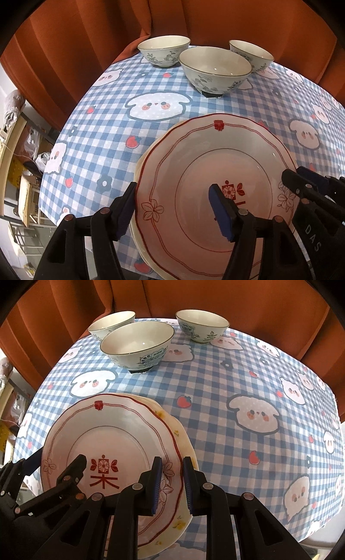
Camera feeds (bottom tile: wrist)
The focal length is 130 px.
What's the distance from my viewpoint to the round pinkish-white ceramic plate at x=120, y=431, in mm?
approximately 149 mm
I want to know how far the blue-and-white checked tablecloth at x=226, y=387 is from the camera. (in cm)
approximately 22.0 cm
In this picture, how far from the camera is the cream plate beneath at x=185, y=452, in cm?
approximately 12.4 cm
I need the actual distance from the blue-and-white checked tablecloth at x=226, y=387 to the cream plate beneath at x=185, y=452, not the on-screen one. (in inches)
approximately 6.4 in
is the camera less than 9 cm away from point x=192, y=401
no
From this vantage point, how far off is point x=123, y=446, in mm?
approximately 146 mm
